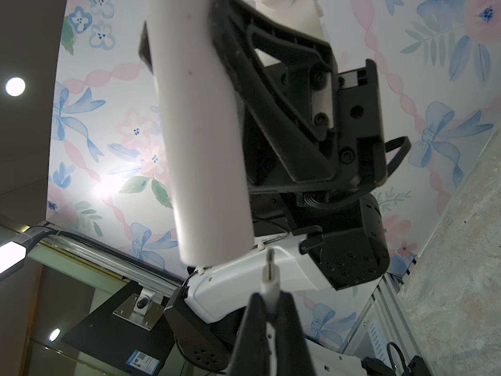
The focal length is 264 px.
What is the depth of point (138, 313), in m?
0.718
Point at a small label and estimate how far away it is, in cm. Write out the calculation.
Location: (142, 363)
Endpoints: (130, 356), (157, 368)
Size in the image = √((157 − 130)² + (368 − 356)²) = 30 px
Physical size ≈ 6.6 cm
Depth = focal length × physical size / size in the image = 264 × 6.6 / 30 = 58.1 cm
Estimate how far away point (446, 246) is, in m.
0.526
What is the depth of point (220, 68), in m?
0.077
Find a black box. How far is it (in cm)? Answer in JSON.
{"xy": [104, 333], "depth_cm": 63.1}
